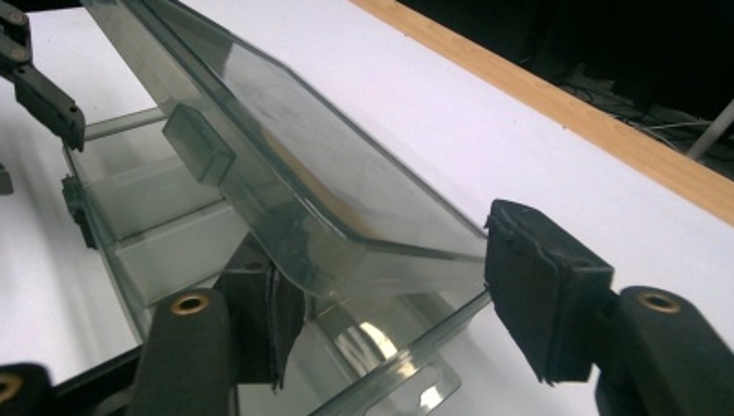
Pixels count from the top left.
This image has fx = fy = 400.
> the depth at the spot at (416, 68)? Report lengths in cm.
around 38.8 centimeters
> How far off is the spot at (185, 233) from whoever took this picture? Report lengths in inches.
around 7.0 inches
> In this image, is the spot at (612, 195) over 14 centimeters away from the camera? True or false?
true
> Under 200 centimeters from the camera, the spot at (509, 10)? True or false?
true
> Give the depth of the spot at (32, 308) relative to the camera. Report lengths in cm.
around 18.2 centimeters
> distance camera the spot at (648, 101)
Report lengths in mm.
around 1689 millimeters
